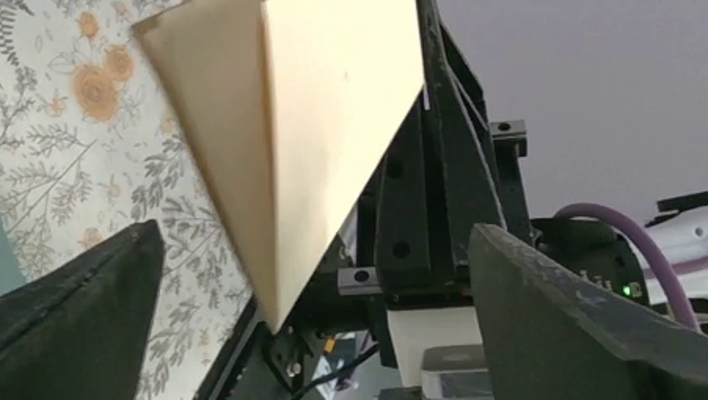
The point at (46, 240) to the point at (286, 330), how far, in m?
0.268
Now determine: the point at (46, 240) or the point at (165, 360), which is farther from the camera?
point at (165, 360)
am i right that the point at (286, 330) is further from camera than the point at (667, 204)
yes
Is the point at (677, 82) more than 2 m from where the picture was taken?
no
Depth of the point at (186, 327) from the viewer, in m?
0.549
